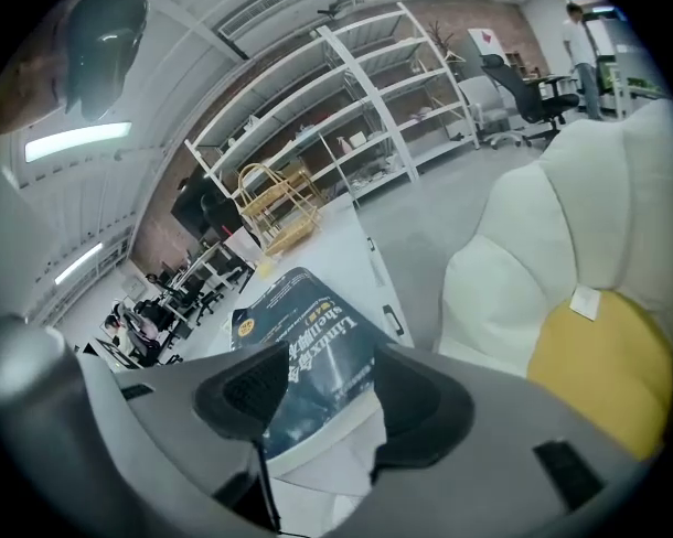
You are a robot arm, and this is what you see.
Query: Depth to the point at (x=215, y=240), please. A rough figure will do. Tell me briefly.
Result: The point at (x=215, y=240) lies at roughly 259 cm from the camera.
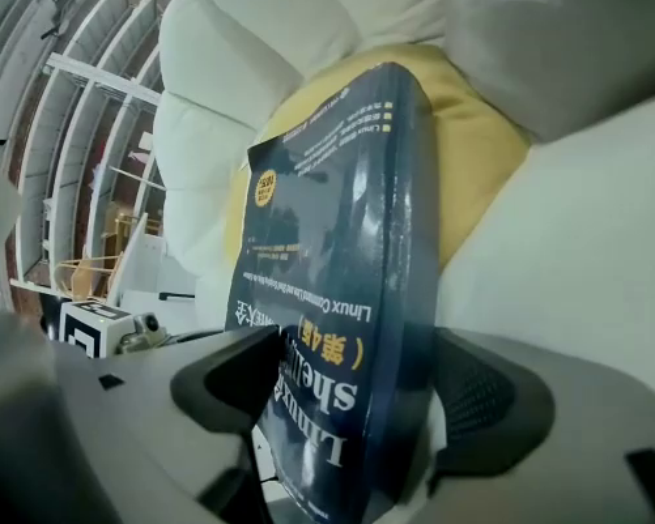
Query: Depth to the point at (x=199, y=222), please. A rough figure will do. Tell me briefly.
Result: The point at (x=199, y=222) lies at roughly 33 cm from the camera.
